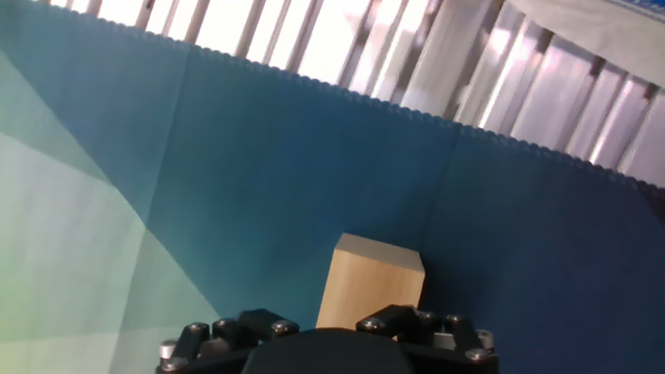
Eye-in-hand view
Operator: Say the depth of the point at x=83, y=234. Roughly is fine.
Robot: Roughly 0.38 m from the viewpoint.
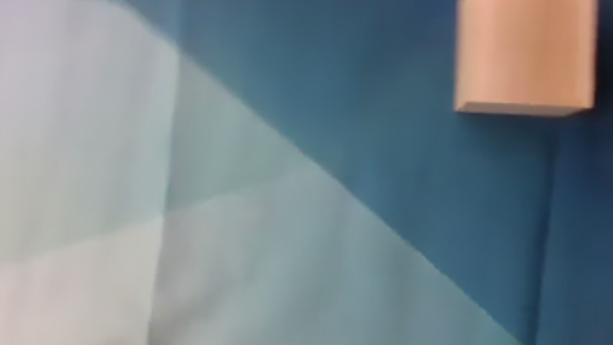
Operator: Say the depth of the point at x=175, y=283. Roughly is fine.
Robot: Roughly 0.44 m from the viewpoint.
